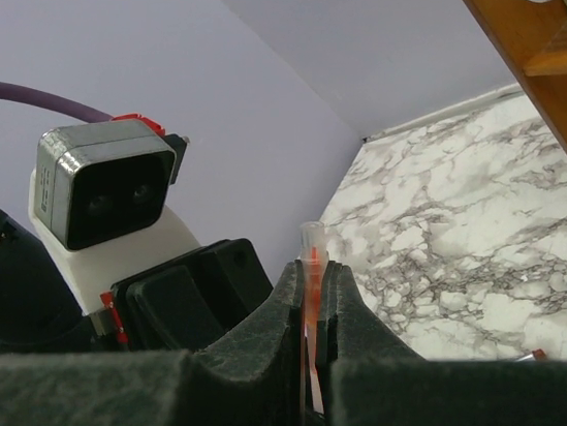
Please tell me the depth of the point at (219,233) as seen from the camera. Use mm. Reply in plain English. From the viewpoint of this photo, the point at (219,233) is 808 mm away.
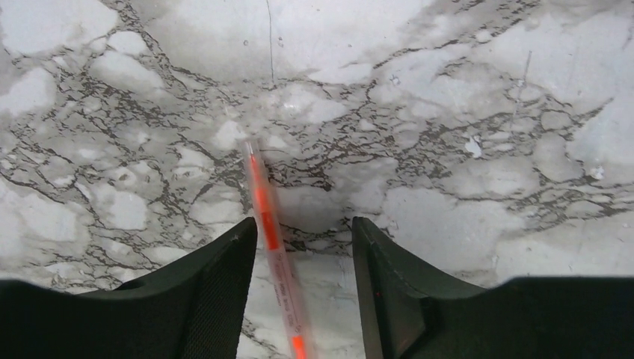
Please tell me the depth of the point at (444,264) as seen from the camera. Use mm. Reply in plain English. From the viewpoint of this photo, the point at (444,264) is 158 mm away.
